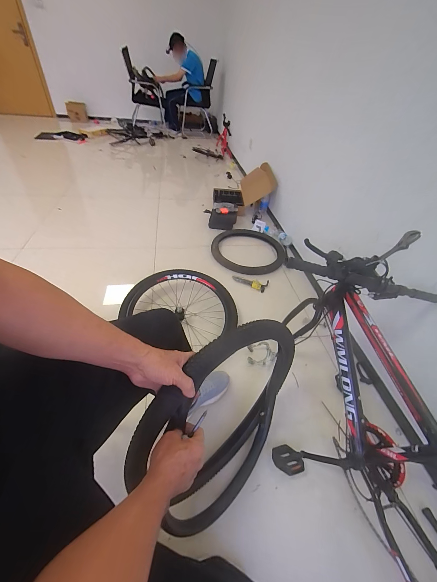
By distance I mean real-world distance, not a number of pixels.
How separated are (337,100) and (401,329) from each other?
1.089 metres

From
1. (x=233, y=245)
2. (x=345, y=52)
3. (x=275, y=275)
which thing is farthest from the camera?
(x=233, y=245)

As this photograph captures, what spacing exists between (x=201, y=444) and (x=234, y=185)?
7.965 feet

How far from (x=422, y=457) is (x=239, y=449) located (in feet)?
1.496

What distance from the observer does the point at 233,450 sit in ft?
2.451

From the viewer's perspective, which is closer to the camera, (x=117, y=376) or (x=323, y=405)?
(x=117, y=376)

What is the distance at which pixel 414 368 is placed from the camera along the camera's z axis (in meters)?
0.846

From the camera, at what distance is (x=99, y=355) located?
384 mm

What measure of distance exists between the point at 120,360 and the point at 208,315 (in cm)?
75.2

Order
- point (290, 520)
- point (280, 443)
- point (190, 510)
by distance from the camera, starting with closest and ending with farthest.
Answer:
point (190, 510) < point (290, 520) < point (280, 443)

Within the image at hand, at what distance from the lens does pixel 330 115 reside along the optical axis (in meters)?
1.327

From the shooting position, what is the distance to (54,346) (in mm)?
340

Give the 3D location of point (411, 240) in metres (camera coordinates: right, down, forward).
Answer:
(0.473, -0.124, 0.606)

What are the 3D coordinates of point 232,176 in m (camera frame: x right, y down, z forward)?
(0.149, -1.189, 2.569)

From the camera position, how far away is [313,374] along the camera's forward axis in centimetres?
101.3

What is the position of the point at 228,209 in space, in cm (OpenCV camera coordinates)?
(6.8, -58.2, 175.4)

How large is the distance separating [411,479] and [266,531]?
473 mm

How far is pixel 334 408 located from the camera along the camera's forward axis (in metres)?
0.902

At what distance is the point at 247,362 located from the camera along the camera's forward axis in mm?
1041

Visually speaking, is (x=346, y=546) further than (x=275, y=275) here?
No

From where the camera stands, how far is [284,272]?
4.737ft

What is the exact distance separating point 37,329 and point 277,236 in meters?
1.585

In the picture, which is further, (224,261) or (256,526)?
(224,261)
